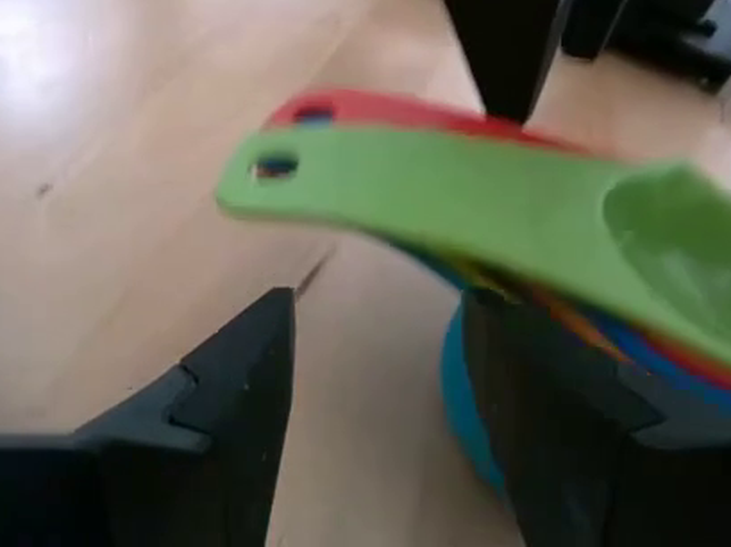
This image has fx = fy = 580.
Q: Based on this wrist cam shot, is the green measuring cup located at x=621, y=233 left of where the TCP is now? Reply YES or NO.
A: NO
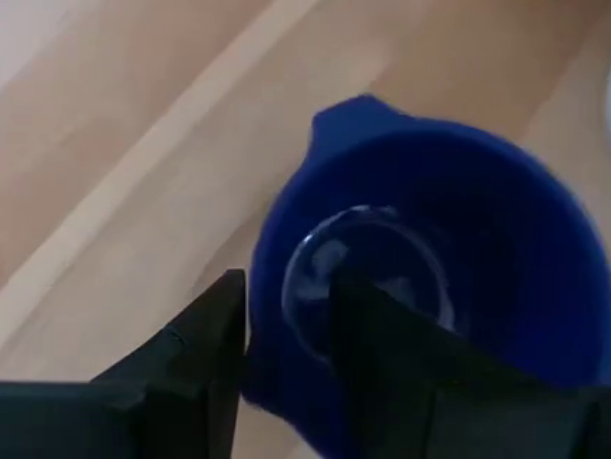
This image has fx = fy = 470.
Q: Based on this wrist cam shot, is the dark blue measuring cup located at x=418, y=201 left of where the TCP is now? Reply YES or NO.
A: NO
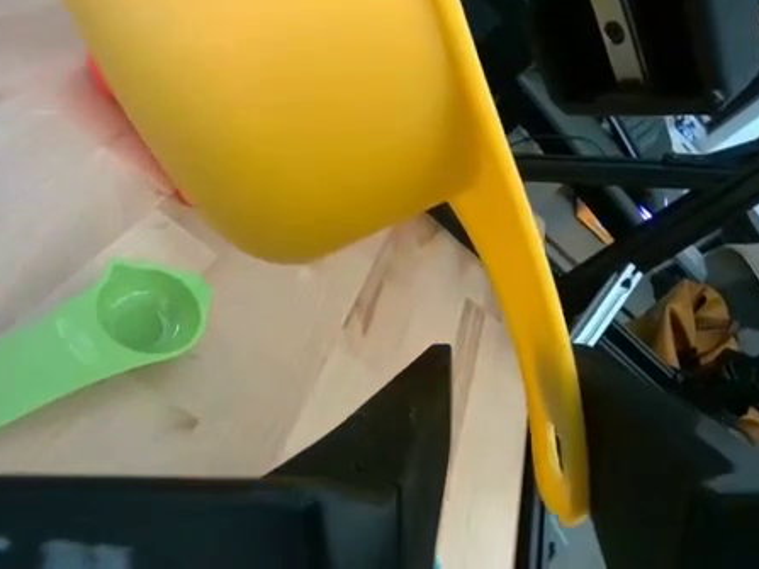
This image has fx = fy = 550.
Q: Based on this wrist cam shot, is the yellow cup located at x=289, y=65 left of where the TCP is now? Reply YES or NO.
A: YES
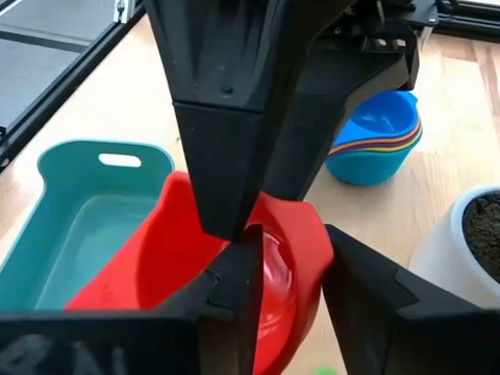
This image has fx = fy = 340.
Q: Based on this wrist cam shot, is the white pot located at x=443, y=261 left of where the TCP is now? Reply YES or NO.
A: NO
